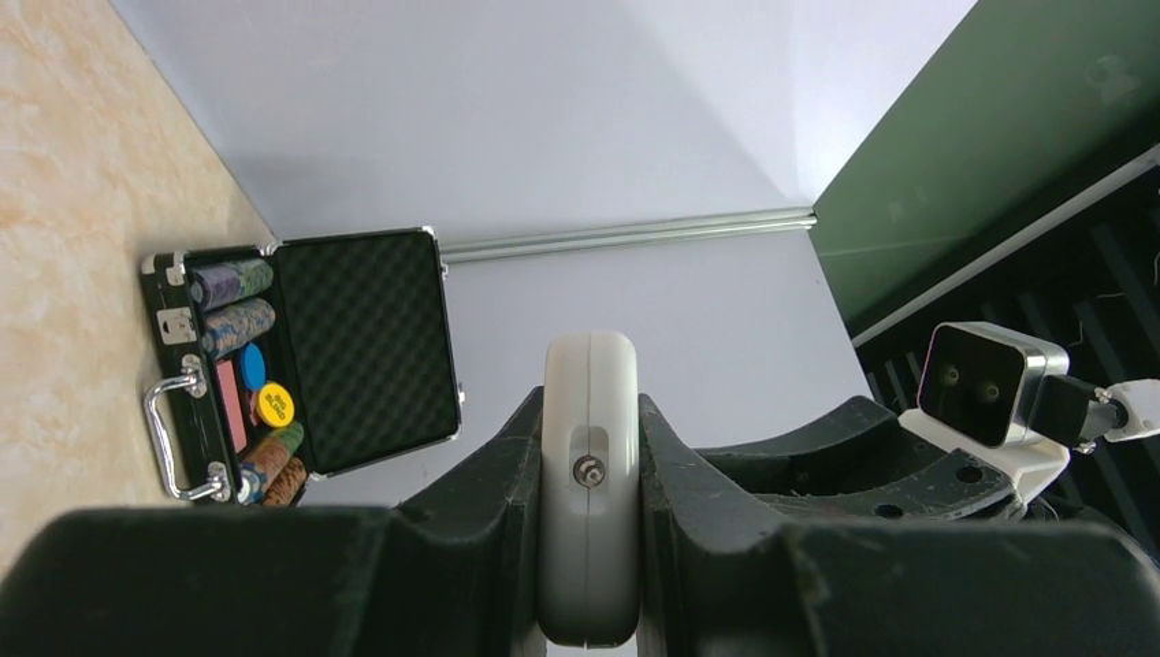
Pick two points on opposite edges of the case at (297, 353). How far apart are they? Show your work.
True span ≈ 29.4 cm
Edge pixels: (286, 242), (310, 478)
Apparent span = √((310 - 286)² + (478 - 242)²) = 237 px
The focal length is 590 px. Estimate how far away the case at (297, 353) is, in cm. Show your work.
Depth = focal length · true span / apparent span = 590 · 29.4 / 237 = 73.2 cm
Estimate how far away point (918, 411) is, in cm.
25.7
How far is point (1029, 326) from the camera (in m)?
2.027
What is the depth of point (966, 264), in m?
2.168
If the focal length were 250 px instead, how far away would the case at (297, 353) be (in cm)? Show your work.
Depth = focal length · true span / apparent span = 250 · 29.4 / 237 = 31.0 cm
